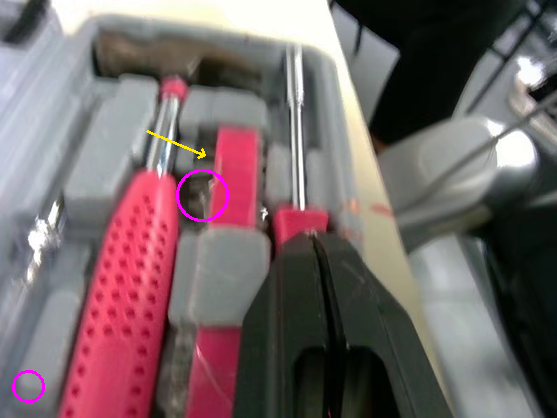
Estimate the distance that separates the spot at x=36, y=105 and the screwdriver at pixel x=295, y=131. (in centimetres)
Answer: 8.9
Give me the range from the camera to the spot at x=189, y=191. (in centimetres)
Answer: 11.6
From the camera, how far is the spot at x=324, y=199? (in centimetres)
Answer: 11.2
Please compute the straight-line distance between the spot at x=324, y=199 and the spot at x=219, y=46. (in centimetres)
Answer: 8.0
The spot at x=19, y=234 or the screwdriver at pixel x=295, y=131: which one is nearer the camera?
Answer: spot at x=19, y=234
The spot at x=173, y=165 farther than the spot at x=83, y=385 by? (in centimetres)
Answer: 4.3
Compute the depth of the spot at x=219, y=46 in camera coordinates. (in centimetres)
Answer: 14.0
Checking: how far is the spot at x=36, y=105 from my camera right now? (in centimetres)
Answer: 11.3
